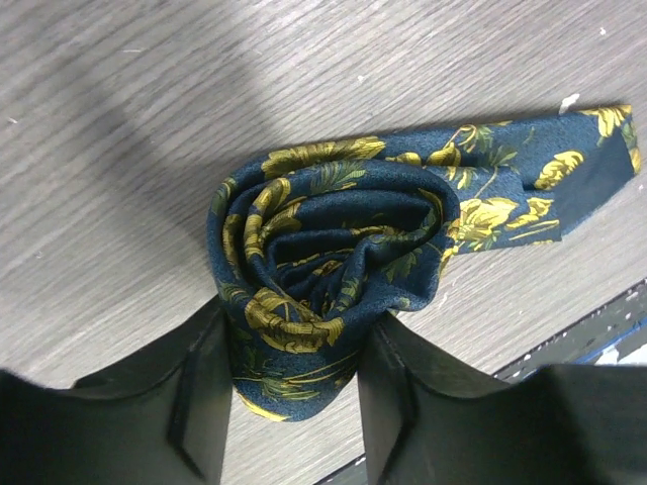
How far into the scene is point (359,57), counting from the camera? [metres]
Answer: about 0.132 metres
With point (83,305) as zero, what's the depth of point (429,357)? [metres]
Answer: about -0.058 metres
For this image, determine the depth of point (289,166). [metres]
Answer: about 0.140 metres
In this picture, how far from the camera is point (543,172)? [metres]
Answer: about 0.186 metres
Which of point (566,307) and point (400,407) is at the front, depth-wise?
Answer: point (400,407)
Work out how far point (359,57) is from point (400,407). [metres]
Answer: about 0.103 metres
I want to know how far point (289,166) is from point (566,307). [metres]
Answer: about 0.241 metres
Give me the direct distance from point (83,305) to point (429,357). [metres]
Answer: about 0.118 metres
